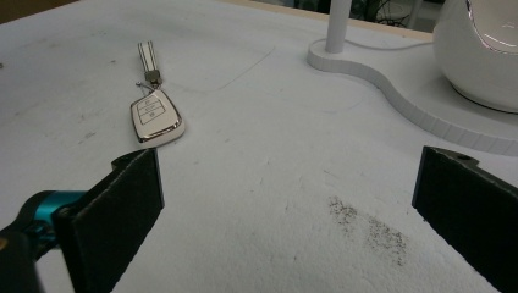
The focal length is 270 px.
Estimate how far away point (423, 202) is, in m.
0.085
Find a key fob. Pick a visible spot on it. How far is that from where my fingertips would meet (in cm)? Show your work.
Where the fingertips would meet: at (279, 161), depth ≈ 11.2 cm
Key fob: at (159, 123), depth ≈ 22.1 cm
Forward = object depth - fingertip depth = 22.1 - 11.2 = 10.9 cm
Right of the fingertips ≈ -9.1 cm
Down from the fingertips ≈ -2.5 cm
Distance = √(forward² + right² + down²) = √(10.9² + (-9.1)² + (-2.5)²) = 14.4 cm
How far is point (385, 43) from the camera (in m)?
0.336
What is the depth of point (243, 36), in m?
0.376
